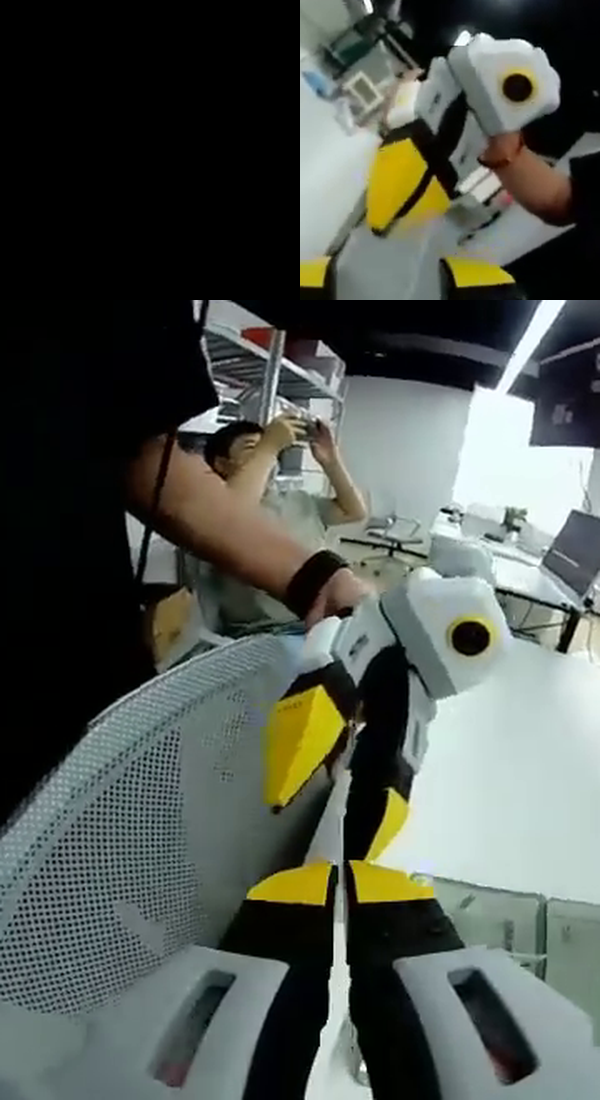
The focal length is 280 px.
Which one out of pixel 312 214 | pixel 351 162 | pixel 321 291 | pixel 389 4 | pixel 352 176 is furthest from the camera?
pixel 389 4

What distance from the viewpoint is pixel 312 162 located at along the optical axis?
508mm

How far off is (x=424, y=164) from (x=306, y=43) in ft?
5.404

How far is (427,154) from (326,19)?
62.15 inches

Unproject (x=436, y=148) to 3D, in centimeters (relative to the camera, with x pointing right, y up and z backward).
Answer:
(-0.8, 0.1, -16.8)

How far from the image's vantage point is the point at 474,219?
3.032m

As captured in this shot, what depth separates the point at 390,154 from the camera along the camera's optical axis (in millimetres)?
138

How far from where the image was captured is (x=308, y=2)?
1.074 m

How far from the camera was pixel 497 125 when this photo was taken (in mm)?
217

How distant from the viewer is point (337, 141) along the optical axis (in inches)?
30.84

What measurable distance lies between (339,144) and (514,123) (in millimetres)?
692

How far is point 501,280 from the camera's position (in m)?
0.091

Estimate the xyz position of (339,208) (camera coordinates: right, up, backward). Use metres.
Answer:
(-0.201, -0.110, -0.481)

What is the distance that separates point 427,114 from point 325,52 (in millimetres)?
2067

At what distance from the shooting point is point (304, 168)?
1.480ft

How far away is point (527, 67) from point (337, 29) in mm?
1738

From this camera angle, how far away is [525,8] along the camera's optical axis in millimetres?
3007

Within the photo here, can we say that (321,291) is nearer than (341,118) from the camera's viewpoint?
Yes

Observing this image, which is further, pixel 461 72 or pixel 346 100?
pixel 346 100

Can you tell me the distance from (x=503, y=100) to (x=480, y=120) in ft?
0.091

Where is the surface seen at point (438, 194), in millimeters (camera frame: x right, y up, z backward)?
(-6, -26, -157)

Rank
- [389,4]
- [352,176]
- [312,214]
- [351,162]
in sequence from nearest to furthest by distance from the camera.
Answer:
[312,214] → [352,176] → [351,162] → [389,4]

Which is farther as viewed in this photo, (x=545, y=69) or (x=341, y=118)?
(x=341, y=118)
